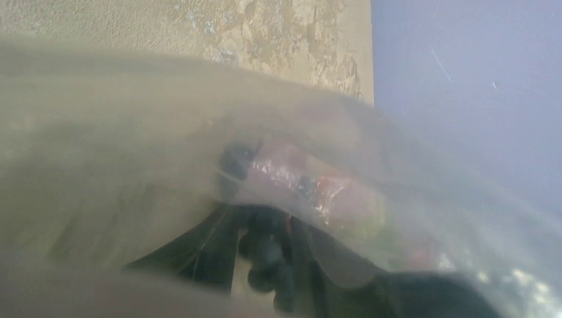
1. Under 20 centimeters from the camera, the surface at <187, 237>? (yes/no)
Yes.
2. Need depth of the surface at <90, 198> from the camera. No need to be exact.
13 centimeters.
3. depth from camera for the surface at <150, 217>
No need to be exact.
15 centimeters.
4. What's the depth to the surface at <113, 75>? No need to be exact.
14 centimeters.
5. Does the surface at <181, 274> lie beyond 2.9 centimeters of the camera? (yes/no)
Yes.
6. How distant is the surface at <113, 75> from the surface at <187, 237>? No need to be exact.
8 centimeters.
